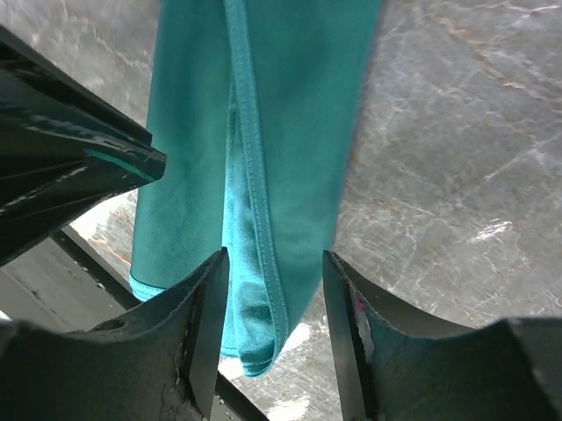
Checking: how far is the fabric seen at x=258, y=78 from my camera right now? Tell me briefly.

The camera is 6.0 inches from the fabric.

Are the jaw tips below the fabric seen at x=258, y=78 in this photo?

Yes.

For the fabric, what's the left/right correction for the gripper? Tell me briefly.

Around 0.3 inches left.

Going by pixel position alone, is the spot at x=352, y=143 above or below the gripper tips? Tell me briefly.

In the image, the spot at x=352, y=143 is above the gripper tips.

